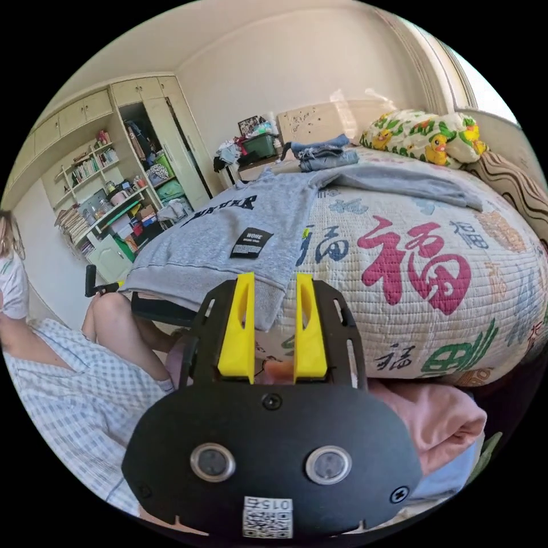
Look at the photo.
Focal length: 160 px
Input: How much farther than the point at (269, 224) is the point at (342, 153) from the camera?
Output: ~0.266 m
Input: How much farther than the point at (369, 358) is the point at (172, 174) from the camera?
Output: ~1.889 m
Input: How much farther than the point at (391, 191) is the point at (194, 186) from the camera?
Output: ~2.169 m
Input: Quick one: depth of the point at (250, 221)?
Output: ~0.415 m
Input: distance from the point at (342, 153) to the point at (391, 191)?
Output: ~0.476 m
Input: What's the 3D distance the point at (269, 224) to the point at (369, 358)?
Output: ~0.344 m
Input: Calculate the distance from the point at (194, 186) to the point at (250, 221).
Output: ~2.928 m
